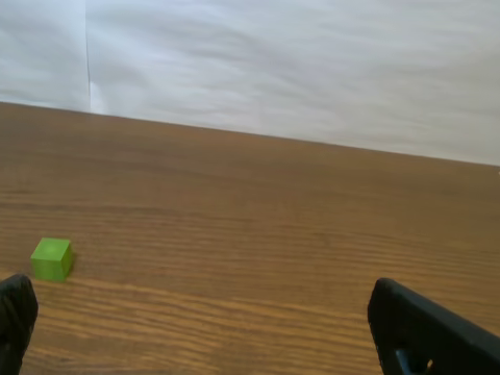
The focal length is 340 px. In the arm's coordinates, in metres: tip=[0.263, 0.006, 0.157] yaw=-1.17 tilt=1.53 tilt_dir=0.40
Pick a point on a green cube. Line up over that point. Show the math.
Green cube: at (52, 258)
Spot straight below the gripper: below the picture
Error right in the picture: about -0.120 m
Error up in the picture: about 0.153 m
Picture right, in the arm's axes = (cos(yaw), sin(yaw)) = (cos(-1.17), sin(-1.17)) = (0.390, -0.921)
Picture up, in the arm's axes = (-sin(yaw), cos(yaw)) = (0.921, 0.390)
Move = error right * picture right + error up * picture up = -0.120 * (0.390, -0.921) + 0.153 * (0.921, 0.390) = (0.094, 0.170) m
Target = tip + move = (0.263, 0.006) + (0.094, 0.170) = (0.357, 0.176) m
Distance to move = sqrt(0.094^2 + 0.170^2) = 0.194 m
Already lined up (within 0.02 m)? 0.194 >= 0.02, so no
